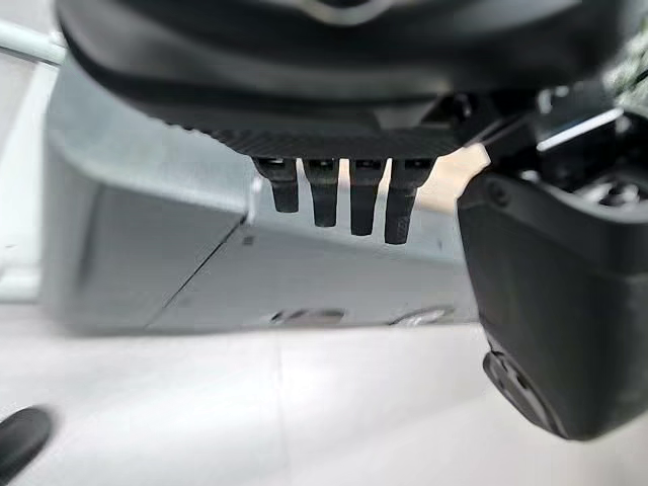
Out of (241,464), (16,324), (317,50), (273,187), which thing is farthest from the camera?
(241,464)

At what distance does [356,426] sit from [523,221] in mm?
780

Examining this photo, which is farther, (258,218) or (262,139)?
(258,218)

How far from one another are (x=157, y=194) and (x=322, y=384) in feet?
1.957

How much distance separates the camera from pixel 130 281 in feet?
1.150

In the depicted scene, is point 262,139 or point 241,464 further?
point 241,464

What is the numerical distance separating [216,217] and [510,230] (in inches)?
10.02

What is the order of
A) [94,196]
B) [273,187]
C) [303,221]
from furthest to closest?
[303,221]
[94,196]
[273,187]

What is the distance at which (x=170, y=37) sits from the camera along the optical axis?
45mm

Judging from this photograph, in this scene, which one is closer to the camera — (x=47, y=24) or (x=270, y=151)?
(x=270, y=151)

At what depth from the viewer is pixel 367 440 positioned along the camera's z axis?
725 mm

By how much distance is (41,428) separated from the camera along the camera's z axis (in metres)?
0.409

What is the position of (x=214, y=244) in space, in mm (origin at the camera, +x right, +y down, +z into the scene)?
(-127, -9, 308)

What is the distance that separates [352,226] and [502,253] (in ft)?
0.263

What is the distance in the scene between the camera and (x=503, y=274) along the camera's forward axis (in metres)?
0.071

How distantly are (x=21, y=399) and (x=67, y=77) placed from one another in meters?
0.442

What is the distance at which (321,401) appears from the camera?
69.2 cm

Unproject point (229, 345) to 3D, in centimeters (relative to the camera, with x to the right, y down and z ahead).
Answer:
(-22.2, 18.6, 61.4)

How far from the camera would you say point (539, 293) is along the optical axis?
6.5 centimetres

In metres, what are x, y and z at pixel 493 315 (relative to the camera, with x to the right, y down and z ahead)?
(0.040, 0.016, 0.080)

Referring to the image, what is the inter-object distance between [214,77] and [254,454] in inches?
26.19

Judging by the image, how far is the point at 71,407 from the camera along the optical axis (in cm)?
43.8

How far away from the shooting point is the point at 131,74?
0.162ft
